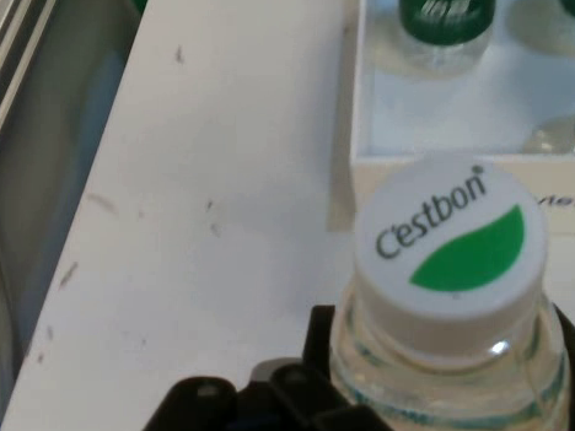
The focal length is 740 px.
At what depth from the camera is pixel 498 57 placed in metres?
0.499

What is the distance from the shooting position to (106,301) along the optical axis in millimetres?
465

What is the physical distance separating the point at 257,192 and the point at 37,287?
1.599ft

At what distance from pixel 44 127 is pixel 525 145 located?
57.5 centimetres

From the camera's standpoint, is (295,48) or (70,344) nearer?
(70,344)

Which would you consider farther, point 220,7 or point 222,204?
point 220,7

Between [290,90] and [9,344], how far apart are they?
19.36 inches

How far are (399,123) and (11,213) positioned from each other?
48.9cm

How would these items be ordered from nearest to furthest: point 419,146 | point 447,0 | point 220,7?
point 447,0 < point 419,146 < point 220,7

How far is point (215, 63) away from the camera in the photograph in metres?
0.544

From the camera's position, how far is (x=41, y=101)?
2.738ft

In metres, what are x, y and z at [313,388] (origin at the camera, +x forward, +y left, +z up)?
(0.132, -0.005, -0.031)

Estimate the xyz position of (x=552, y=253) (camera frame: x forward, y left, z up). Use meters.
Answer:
(0.428, -0.152, -0.022)

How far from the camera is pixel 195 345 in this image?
440 mm

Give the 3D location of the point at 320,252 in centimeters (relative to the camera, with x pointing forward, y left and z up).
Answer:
(45.5, -2.0, -2.3)

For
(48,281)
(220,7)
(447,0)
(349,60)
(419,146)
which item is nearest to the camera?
(447,0)

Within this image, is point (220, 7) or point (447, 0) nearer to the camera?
point (447, 0)

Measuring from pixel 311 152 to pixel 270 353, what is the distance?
13.9 cm

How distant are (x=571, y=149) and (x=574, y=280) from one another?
0.088 m

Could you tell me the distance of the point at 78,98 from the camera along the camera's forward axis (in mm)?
922

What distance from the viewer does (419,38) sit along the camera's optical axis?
0.470 meters

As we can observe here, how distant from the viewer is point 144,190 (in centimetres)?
50.0

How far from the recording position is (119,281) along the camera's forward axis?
47.0 cm
